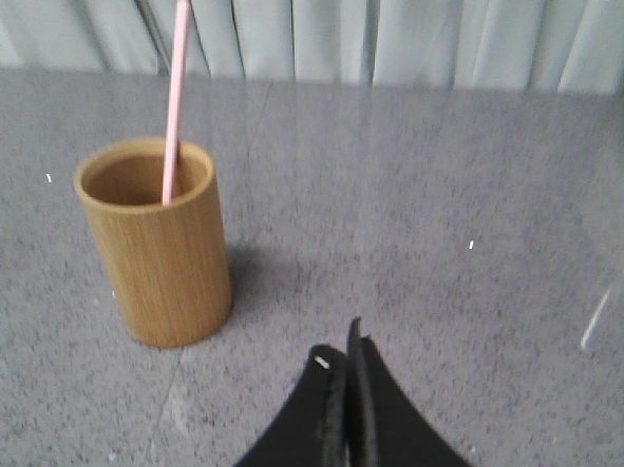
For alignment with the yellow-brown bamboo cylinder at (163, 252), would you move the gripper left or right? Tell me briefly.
From what I can see, left.
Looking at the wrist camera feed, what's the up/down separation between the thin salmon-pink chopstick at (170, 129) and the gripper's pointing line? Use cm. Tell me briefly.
Target offset 2.0 centimetres up.
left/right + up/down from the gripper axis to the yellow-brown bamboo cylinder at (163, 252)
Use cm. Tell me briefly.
The gripper should go 10.8 centimetres left and 4.6 centimetres down.
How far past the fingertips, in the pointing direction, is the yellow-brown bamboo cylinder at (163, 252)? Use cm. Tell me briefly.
19.2 centimetres from the fingertips.
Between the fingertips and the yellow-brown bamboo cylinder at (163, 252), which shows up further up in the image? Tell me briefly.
In the image, the yellow-brown bamboo cylinder at (163, 252) appears further up.
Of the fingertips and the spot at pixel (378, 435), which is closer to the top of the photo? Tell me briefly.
The fingertips are closer to the top edge than the spot at pixel (378, 435).
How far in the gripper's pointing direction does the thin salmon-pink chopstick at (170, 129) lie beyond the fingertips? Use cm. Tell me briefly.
Something like 24.5 centimetres.
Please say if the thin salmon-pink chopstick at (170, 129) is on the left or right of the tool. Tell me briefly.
Looks like left.
